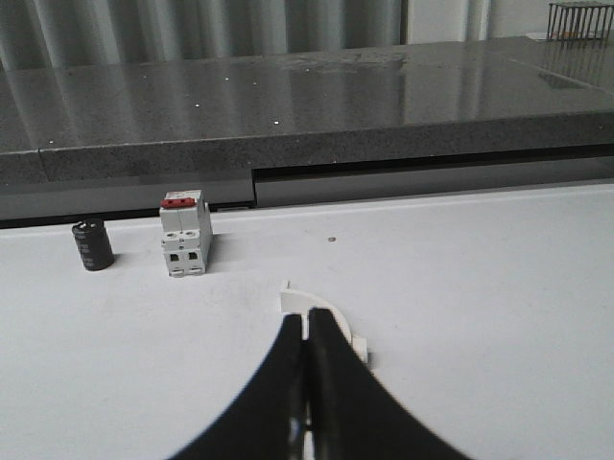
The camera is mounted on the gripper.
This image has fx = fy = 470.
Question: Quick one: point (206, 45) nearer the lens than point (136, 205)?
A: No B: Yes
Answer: A

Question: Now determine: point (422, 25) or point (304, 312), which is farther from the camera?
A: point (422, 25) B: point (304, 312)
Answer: A

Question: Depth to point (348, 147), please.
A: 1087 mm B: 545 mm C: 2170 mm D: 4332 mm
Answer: B

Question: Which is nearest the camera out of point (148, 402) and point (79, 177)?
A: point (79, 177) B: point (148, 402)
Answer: B

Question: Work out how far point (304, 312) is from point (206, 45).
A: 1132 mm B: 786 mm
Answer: B

